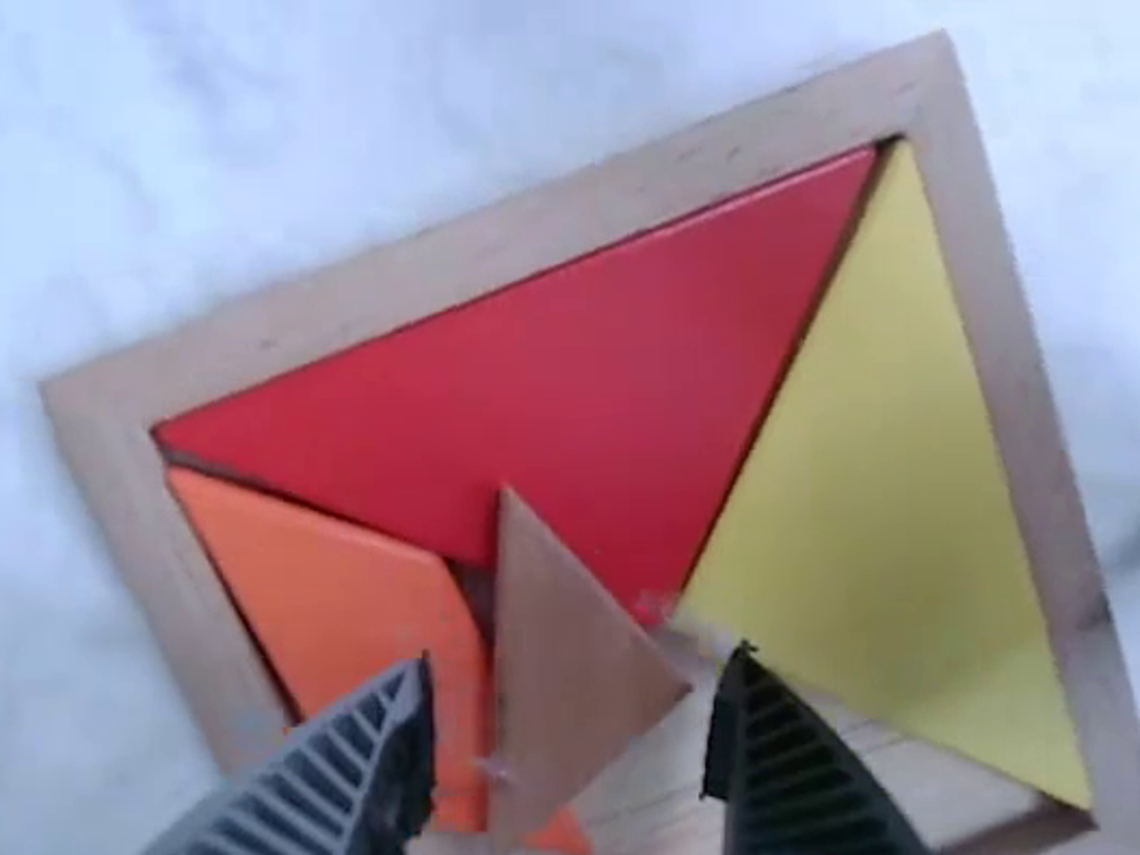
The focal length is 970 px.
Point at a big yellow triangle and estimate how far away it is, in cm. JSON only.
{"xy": [879, 496], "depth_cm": 12.9}
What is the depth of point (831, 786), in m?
0.100
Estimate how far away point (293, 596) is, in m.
0.125
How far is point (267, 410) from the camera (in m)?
0.121
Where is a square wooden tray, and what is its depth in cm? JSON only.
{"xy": [102, 466], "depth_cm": 12.3}
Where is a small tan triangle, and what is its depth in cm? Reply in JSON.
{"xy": [565, 674], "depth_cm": 12.8}
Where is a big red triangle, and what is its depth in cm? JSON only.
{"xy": [602, 412], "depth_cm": 12.4}
